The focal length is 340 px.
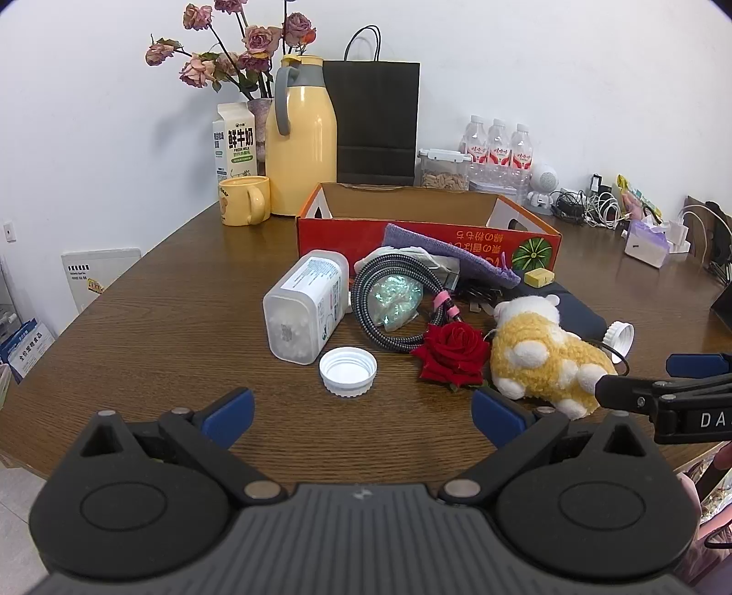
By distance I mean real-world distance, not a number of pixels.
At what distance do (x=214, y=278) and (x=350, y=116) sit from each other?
485 millimetres

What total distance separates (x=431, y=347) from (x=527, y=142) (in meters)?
0.758

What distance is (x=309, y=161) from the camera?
1.891 ft

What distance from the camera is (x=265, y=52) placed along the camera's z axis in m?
0.505

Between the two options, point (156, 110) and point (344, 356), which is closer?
point (344, 356)

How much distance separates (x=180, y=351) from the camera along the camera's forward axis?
27.3cm

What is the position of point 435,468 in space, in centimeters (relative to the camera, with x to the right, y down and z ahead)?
(4.4, 9.9, 18.8)

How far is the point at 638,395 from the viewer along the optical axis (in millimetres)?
132

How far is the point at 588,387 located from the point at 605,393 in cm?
3.5

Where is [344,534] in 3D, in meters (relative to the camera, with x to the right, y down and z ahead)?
(-0.003, 0.038, 0.048)

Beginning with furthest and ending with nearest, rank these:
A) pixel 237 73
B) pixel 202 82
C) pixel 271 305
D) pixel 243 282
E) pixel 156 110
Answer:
1. pixel 156 110
2. pixel 237 73
3. pixel 202 82
4. pixel 243 282
5. pixel 271 305

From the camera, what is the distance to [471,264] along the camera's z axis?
0.325m

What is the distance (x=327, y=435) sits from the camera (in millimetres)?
210

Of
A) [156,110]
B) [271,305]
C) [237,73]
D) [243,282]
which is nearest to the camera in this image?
[271,305]

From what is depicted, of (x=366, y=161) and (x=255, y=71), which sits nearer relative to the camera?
(x=255, y=71)

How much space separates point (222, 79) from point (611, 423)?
79.1 centimetres

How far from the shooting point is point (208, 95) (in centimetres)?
70.2

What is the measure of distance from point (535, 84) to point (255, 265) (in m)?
0.837

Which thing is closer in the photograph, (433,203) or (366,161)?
(433,203)

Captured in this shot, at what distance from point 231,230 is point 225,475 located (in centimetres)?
55.8

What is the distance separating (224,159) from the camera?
626mm

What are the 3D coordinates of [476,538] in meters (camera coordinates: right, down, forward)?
(0.019, 0.039, 0.045)

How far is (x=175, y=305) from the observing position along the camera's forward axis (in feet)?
1.109
